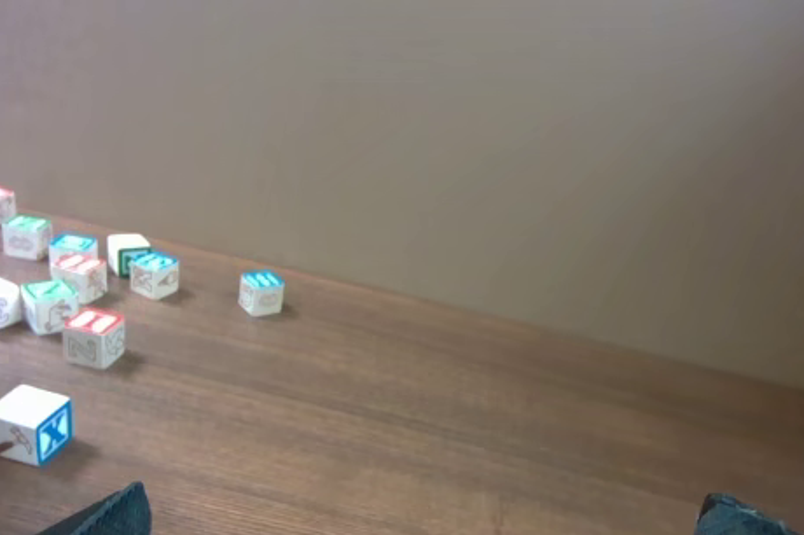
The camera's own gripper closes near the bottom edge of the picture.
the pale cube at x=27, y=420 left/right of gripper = Left
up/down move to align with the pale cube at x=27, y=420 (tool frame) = Down by 10.7 centimetres
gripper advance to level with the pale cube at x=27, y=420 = 17.8 centimetres
